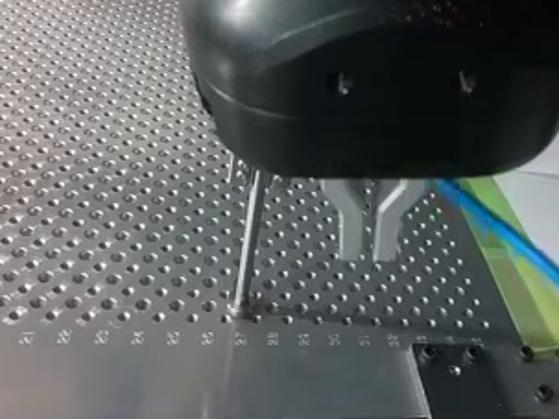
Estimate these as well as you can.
- How far does the camera sit from the thin upright post near (x=246, y=242)? A rough figure will do.
- 325 mm
- Taking depth into account, what's the distance between the thin upright post near (x=246, y=242) and the surface at (x=480, y=242)? A rough figure will do.
- 222 mm
- Compare the surface at (x=480, y=242) with the surface at (x=399, y=375): which one is closer to the camera?
- the surface at (x=399, y=375)
- Could you estimate how far the surface at (x=32, y=198) is from the camera? A rough figure will do.
- 415 mm
